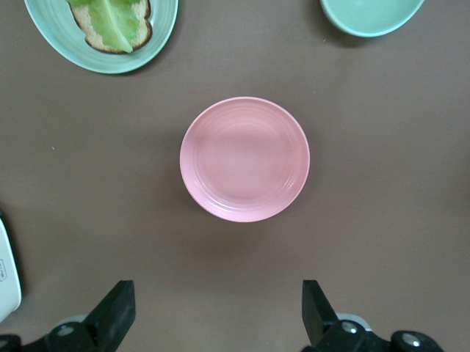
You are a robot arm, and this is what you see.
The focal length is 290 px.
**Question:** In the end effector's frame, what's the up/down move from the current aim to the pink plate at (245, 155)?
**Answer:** 7.4 cm up

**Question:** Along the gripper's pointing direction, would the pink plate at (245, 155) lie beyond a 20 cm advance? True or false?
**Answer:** true

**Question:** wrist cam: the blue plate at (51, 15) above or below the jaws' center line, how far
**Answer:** 26.4 cm up

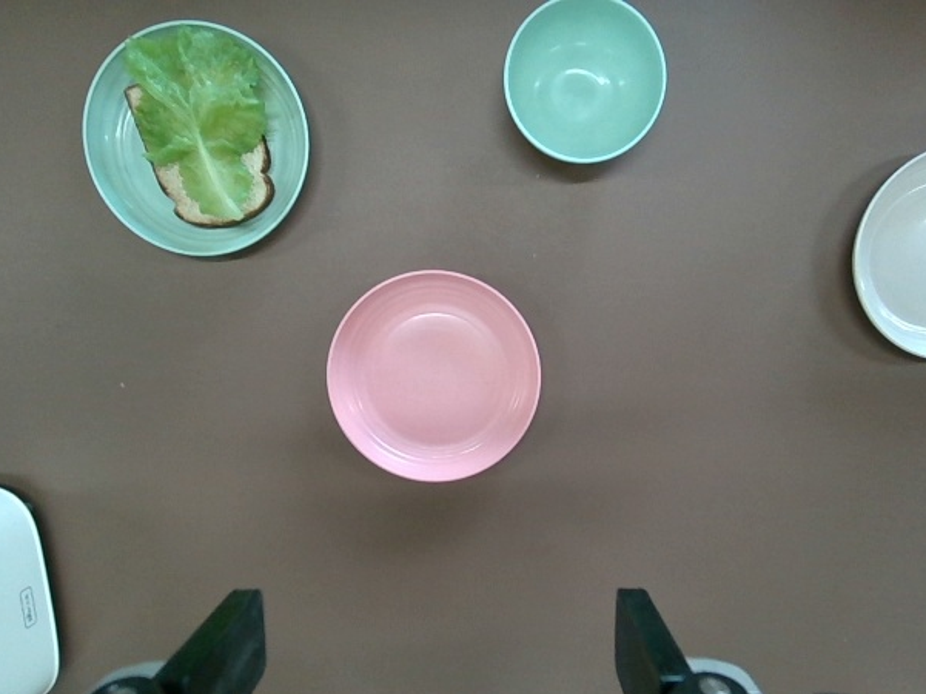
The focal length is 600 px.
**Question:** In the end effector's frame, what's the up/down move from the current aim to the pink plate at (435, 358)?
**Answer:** 4.4 cm up

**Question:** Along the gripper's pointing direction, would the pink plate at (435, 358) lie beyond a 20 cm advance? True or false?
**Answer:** true

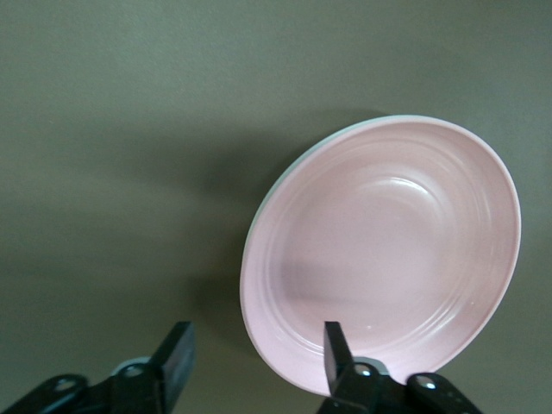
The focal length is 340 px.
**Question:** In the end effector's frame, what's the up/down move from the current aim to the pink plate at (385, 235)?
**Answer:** 4.0 cm up

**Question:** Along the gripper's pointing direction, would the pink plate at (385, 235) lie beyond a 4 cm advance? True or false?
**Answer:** true

